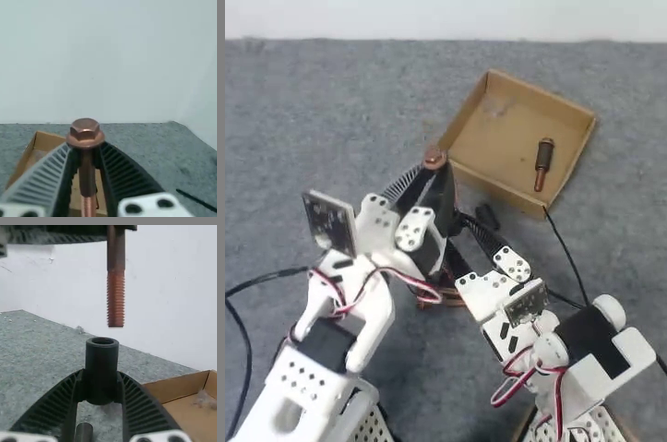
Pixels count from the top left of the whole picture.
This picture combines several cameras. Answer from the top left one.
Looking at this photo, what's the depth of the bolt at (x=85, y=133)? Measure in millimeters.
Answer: 108 millimeters
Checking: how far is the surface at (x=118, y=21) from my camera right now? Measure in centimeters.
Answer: 48.3 centimeters
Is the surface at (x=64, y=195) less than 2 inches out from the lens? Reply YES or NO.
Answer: NO
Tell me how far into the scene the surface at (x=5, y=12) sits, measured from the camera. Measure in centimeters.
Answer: 37.1 centimeters
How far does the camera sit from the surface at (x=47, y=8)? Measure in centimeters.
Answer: 39.7 centimeters
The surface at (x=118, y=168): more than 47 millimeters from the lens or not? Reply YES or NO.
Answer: YES
